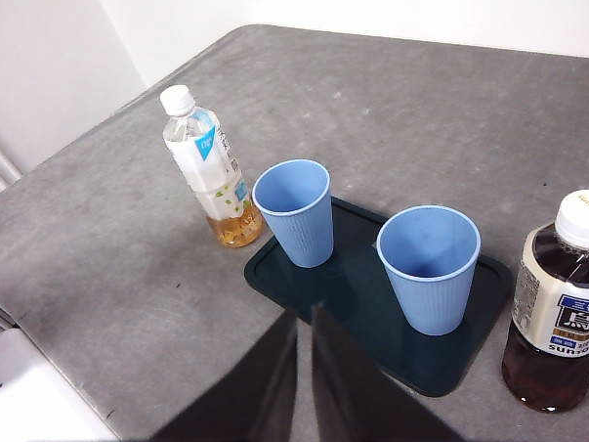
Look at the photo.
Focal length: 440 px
At what distance from the camera does the pale tea bottle located at <212, 173> appear? About 48.7 centimeters.
Report the depth value at pixel <142, 26>. About 133.5 centimeters.
Which is at less depth: pixel <232, 431> or pixel <476, 316>? Pixel <232, 431>.
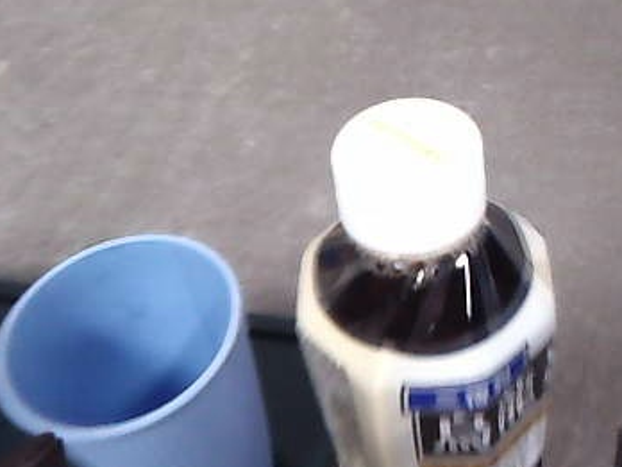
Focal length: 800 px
At what distance from the camera does the dark bottle located at <433, 371> appear? About 17.0 centimeters.
Report the depth value at pixel <363, 88>. About 50.7 centimeters.
Which is at less depth: pixel <58, 251> or pixel <390, 38>? Pixel <58, 251>.
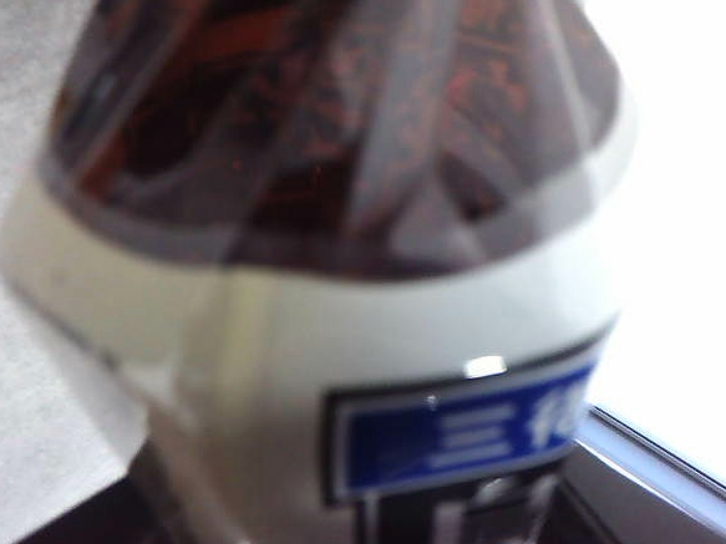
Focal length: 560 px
At what distance from the camera does pixel <690, 98> appear? About 56.4 centimeters.
Report the depth value at pixel <720, 90>. About 53.9 centimeters.
Which is at less depth: pixel <669, 162> or pixel <204, 397>? Pixel <204, 397>.
